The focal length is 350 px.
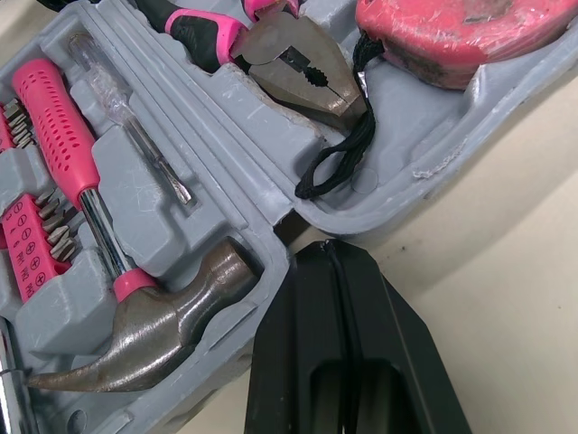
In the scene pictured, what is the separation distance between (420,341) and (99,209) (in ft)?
0.372

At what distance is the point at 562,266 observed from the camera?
8.4cm

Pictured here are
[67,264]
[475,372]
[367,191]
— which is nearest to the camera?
[475,372]

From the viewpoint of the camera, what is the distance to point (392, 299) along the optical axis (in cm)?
7.3

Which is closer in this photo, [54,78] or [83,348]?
[83,348]

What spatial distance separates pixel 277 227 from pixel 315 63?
5.4 cm

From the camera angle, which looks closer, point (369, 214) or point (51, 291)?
point (369, 214)

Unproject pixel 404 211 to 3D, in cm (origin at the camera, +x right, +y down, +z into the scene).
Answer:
(2.7, -0.2, 8.6)

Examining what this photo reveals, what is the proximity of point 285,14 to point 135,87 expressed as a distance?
0.209ft

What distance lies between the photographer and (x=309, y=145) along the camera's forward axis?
0.102 meters

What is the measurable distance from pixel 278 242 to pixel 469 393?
5.7 cm

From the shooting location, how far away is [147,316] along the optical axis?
10.2 cm

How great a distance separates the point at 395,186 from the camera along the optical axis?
0.085 metres

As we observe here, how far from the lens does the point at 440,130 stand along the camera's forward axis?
0.320 ft

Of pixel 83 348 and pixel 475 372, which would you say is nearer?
pixel 475 372

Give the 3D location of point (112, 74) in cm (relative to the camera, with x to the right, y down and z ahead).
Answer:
(-7.7, -6.3, 15.3)

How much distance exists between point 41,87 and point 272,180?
0.449ft

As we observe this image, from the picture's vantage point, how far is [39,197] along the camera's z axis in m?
0.141

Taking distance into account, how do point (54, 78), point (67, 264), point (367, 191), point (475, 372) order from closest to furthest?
point (475, 372) < point (367, 191) < point (67, 264) < point (54, 78)

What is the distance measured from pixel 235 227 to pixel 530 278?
75 millimetres

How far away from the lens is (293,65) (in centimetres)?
11.4

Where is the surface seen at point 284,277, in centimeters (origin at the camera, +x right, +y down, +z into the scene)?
(-0.2, 1.4, 8.8)

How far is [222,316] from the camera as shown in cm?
9.2
